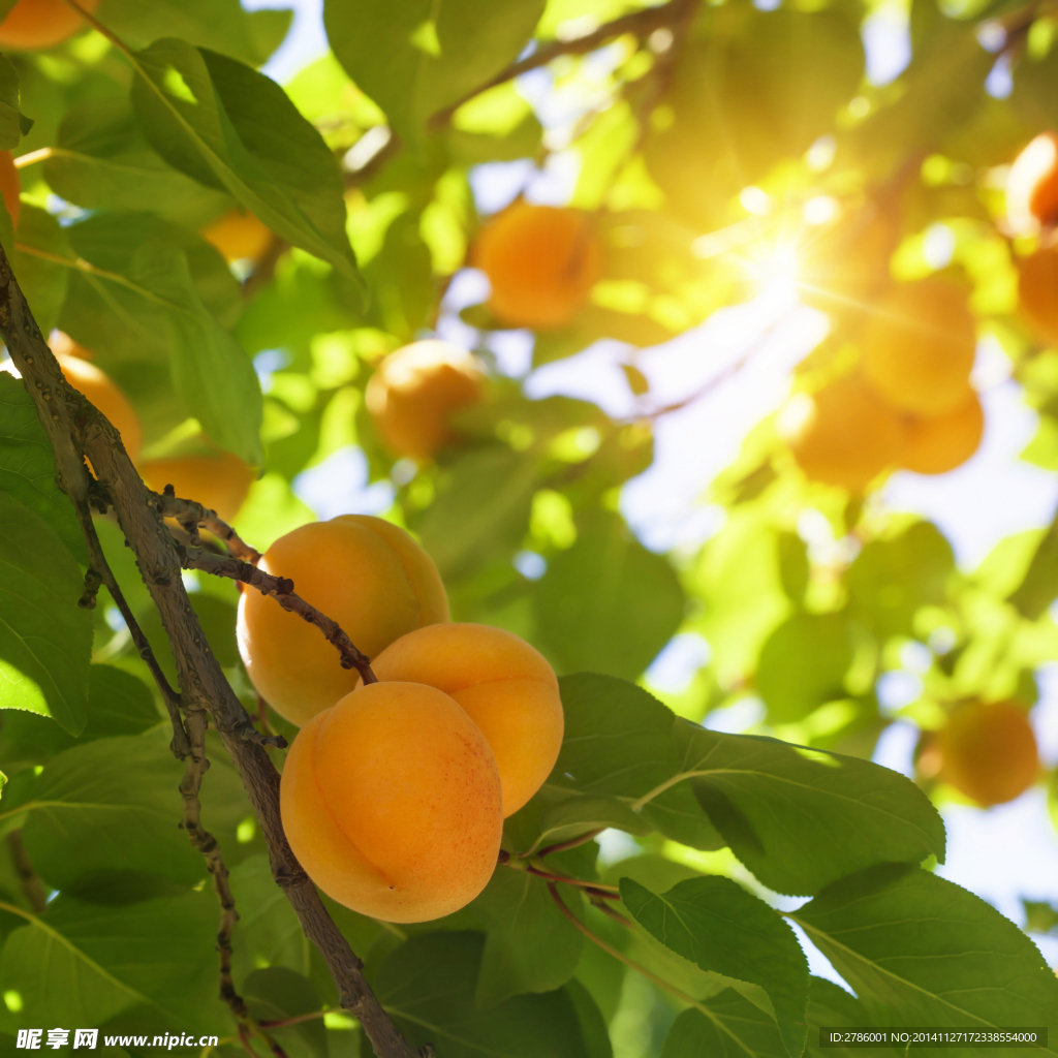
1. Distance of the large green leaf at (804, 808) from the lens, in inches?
Somewhere near 13.4 in.
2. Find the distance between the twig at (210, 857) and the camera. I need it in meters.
Its depth is about 0.312 m.
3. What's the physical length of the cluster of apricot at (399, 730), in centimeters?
Looks like 8.2 cm.
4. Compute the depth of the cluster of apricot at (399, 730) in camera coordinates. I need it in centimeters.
Estimated at 28.2 cm.
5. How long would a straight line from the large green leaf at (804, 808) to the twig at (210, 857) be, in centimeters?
Around 13.7 cm.
